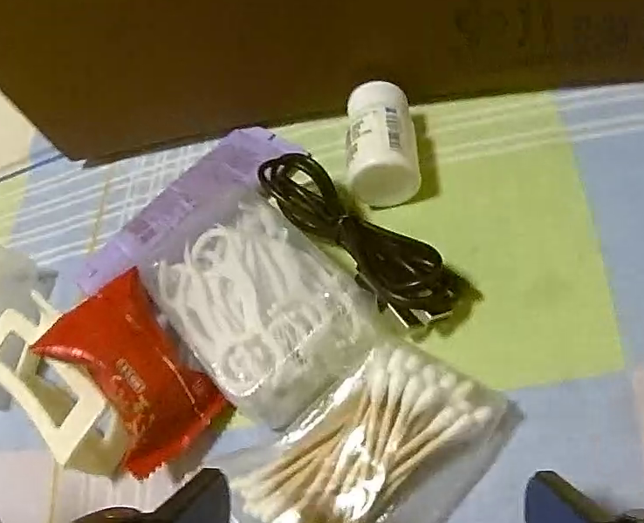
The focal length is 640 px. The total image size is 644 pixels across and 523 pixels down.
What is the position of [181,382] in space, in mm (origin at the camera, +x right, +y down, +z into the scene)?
(-49, 41, 218)

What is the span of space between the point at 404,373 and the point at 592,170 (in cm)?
10.8

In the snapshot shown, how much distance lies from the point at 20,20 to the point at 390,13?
0.15 metres

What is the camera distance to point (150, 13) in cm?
24.1

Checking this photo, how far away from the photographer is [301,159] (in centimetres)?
25.4

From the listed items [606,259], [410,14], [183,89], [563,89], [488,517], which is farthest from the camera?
[183,89]

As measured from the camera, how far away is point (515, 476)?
0.18m

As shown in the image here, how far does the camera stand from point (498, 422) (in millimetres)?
195

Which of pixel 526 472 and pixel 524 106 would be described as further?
pixel 524 106

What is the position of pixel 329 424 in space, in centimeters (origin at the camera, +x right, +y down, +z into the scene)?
(0.2, 5.2, 20.4)

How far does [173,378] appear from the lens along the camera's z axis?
0.22 meters

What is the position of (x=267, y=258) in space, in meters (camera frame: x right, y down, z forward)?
(-0.019, -0.001, 0.231)

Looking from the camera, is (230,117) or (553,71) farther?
(230,117)

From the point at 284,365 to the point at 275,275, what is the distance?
0.04 meters

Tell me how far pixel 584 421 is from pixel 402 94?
0.485 ft

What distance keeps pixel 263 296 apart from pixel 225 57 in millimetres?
107

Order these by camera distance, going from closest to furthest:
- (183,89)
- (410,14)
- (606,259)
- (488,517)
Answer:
1. (488,517)
2. (606,259)
3. (410,14)
4. (183,89)

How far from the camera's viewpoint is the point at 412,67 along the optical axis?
0.842 feet

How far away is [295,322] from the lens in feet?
0.70

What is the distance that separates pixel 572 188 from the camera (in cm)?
22.9

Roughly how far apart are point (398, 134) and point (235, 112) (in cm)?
8.8

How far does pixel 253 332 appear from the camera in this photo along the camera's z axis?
8.48 inches

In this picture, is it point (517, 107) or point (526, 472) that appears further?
point (517, 107)
